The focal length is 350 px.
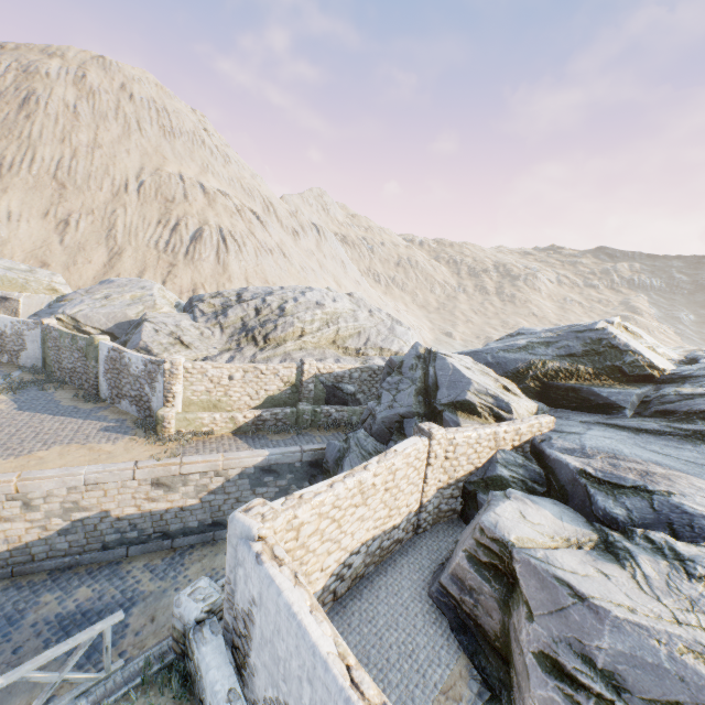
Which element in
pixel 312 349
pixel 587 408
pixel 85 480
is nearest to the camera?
pixel 85 480

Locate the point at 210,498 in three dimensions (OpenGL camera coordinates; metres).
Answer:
(-5.46, -5.63, -13.59)

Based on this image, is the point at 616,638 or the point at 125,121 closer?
the point at 616,638

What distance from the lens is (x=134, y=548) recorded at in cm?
1272

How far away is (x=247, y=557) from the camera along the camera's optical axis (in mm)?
5238

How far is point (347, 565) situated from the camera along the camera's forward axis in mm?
8023

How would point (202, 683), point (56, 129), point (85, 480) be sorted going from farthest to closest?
point (56, 129), point (85, 480), point (202, 683)

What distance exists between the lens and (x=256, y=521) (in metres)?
5.47

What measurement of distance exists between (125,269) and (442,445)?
155ft

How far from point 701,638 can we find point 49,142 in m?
77.5

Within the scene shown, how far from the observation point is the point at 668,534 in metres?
7.70

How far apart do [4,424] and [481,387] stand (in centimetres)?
1927

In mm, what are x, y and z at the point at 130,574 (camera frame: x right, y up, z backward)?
(-7502, -7502, -11914)

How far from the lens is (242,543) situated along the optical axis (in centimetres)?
538

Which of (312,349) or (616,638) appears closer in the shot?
(616,638)

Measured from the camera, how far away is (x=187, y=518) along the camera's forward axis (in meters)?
13.4

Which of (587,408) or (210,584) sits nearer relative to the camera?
(210,584)

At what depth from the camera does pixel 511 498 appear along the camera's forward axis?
9133mm

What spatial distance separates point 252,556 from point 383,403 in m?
9.71

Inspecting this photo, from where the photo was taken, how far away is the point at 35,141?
5166 centimetres

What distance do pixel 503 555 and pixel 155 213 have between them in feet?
202

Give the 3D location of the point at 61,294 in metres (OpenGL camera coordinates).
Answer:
(-23.79, 4.72, -28.78)

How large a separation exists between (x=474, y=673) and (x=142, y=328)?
21311 millimetres
